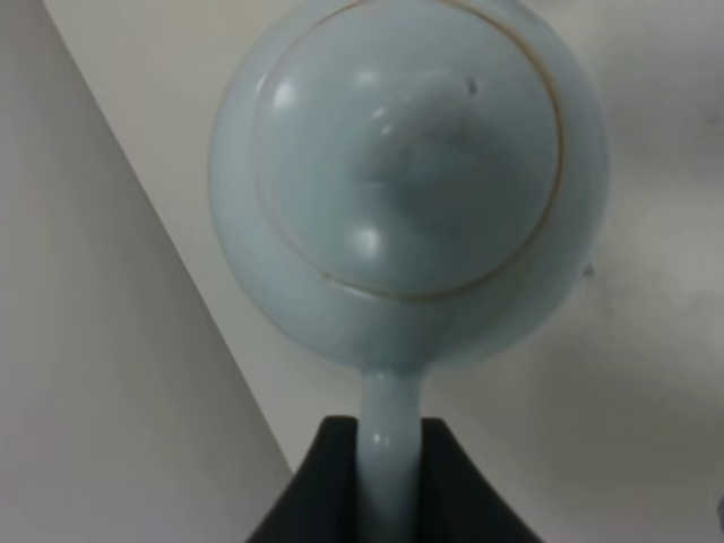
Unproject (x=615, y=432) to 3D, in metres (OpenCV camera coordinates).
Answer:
(0.080, 0.052, 0.219)

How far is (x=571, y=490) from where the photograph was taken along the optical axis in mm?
237

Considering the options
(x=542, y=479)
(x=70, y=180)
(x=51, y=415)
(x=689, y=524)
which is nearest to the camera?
(x=689, y=524)

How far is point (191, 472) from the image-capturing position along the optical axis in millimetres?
357

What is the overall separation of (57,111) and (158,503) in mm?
218

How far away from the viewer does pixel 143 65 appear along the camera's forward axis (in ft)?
1.098

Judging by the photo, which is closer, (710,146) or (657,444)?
(710,146)

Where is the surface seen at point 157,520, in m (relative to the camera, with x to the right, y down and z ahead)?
(-0.100, 0.124, 0.342)

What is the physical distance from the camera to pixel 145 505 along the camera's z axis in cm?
34.2

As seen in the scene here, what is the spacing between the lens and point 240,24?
28.1 cm

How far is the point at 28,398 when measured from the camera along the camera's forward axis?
0.329 m

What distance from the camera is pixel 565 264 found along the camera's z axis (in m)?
0.200

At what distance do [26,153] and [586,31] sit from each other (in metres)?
0.297

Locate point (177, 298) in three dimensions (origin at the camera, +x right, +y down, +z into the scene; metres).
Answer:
(-0.101, 0.016, 0.380)

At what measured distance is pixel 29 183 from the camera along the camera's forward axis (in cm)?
36.3

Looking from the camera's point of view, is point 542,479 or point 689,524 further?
point 542,479

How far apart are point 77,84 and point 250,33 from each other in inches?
6.39

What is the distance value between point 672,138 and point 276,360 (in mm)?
208

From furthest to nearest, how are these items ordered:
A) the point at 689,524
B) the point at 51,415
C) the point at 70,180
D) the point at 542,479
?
1. the point at 70,180
2. the point at 51,415
3. the point at 542,479
4. the point at 689,524

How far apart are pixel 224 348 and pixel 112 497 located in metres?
0.088

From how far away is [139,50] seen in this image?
333 millimetres

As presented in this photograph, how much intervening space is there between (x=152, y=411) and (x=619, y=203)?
0.849 feet
